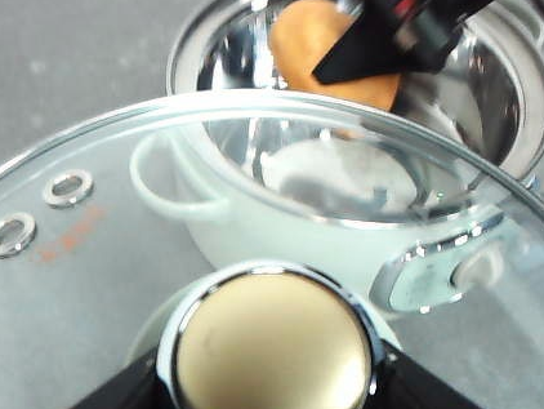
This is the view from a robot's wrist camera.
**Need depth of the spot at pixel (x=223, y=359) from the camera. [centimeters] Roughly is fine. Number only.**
11

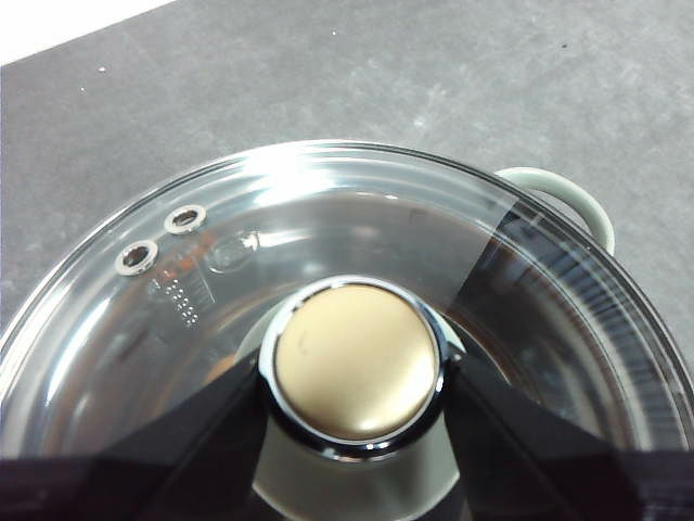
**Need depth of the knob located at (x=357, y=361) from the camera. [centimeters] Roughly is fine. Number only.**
11

